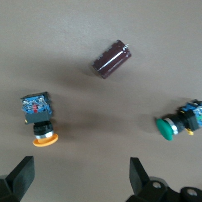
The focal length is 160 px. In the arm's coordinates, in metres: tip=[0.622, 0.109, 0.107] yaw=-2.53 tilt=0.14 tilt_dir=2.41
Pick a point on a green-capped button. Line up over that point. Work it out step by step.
Green-capped button: pixel (181, 122)
Where the gripper would land: (84, 121)
Error right in the image ≈ 0.152 m
Error up in the image ≈ 0.002 m
Image right, in the arm's axes = (cos(yaw), sin(yaw)) = (cos(-2.53), sin(-2.53)) = (-0.819, -0.574)
Image up, in the arm's axes = (-sin(yaw), cos(yaw)) = (0.574, -0.819)
Move = error right * image right + error up * image up = 0.152 * (-0.819, -0.574) + 0.002 * (0.574, -0.819) = (-0.123, -0.089) m
Goal = tip + move = (0.622, 0.109) + (-0.123, -0.089) = (0.499, 0.020) m
Length of the move = sqrt((-0.123)^2 + (-0.089)^2) = 0.152 m
Lined up to begin with (within 0.02 m)? 0.152 >= 0.02, so no
